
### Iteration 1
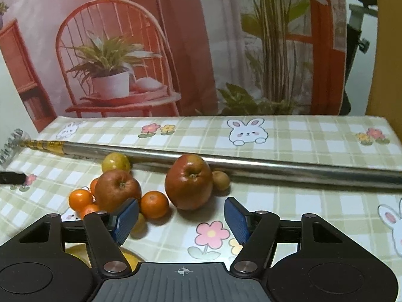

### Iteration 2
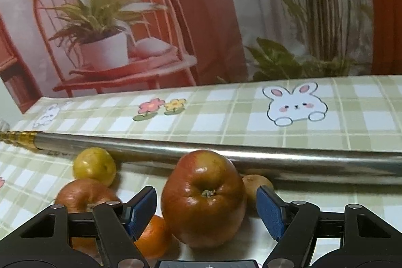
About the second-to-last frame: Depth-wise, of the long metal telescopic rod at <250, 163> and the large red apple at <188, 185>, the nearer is the large red apple.
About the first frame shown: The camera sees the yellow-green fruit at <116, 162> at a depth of 35.1 cm.
